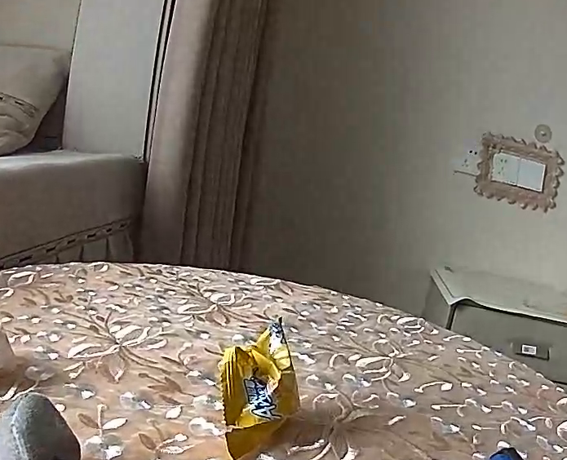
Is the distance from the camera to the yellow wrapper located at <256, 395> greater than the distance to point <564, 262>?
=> No
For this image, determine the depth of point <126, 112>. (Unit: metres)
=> About 1.12 m
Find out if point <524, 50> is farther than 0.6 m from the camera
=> Yes
